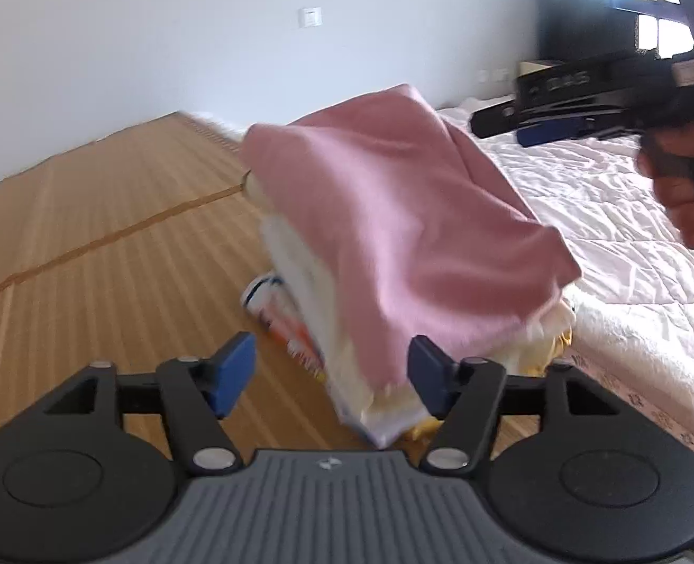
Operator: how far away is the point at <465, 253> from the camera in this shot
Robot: 25.4 centimetres
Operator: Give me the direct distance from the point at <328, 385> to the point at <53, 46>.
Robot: 143.3 centimetres
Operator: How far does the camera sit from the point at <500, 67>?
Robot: 217.2 centimetres
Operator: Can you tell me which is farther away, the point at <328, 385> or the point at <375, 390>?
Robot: The point at <328, 385>
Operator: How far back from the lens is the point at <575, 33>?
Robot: 202.8 centimetres
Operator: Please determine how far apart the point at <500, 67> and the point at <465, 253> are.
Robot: 253.3 centimetres
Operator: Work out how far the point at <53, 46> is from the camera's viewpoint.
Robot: 87.8 centimetres
